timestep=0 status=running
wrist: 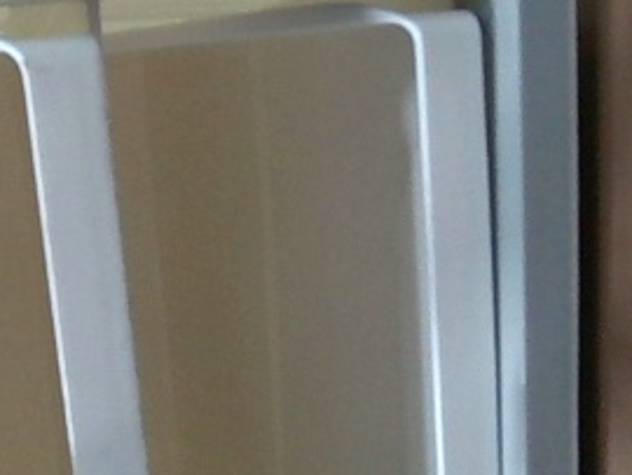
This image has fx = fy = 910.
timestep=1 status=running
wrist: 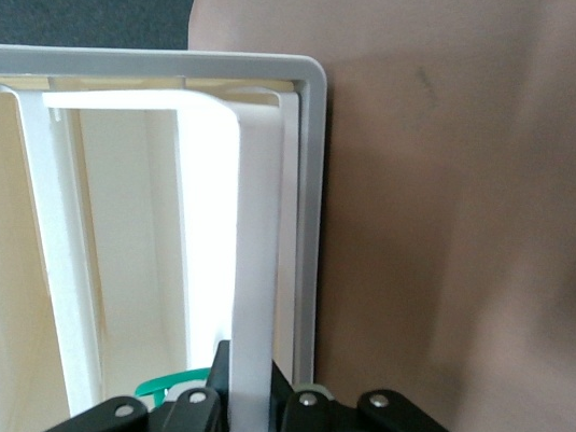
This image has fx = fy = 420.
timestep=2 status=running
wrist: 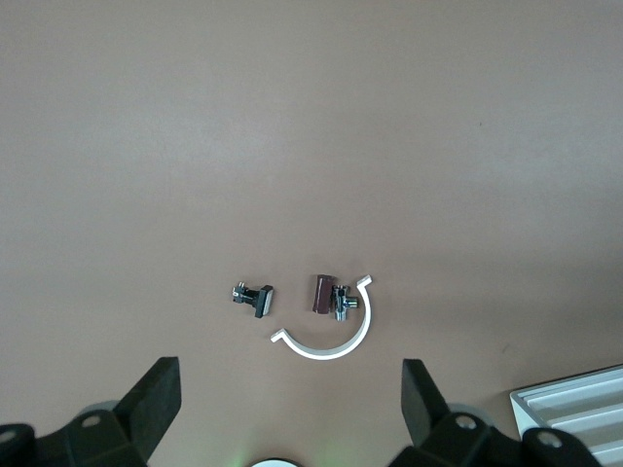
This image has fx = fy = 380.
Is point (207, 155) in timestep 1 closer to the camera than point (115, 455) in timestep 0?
no
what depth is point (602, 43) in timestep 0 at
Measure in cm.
approximately 16.2 cm
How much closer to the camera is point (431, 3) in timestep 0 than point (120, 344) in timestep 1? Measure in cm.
31.1 cm
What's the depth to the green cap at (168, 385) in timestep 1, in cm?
approximately 19.3 cm
